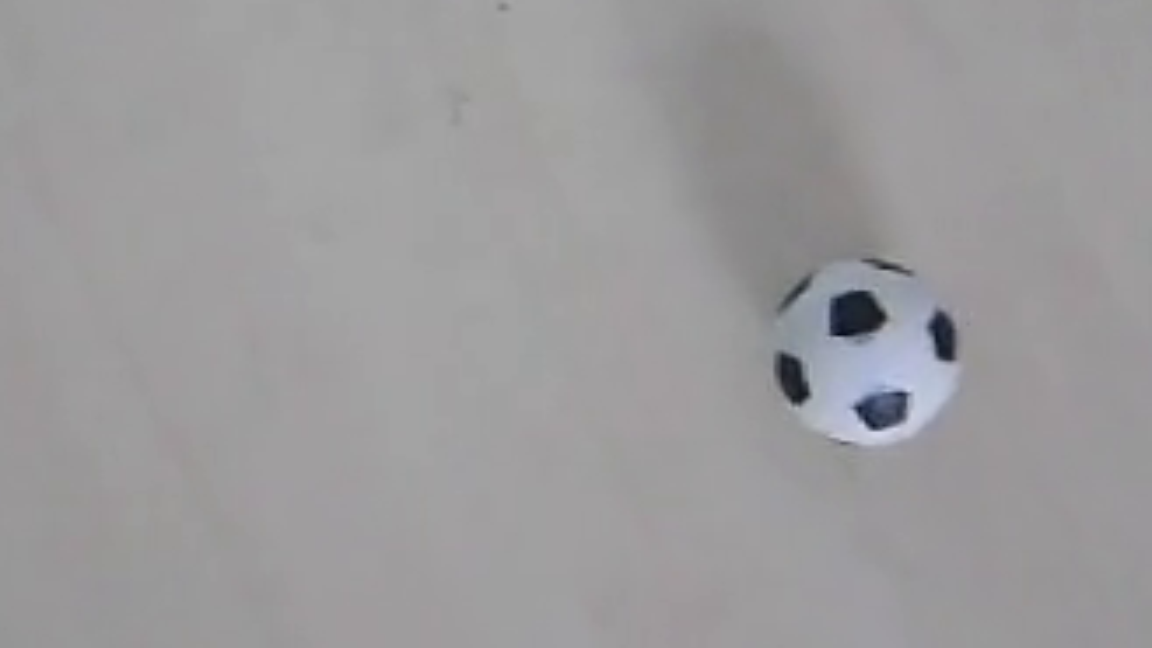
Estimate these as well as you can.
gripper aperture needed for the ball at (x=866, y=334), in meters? 0.033 meters
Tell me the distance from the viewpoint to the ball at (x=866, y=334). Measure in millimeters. 308 millimeters
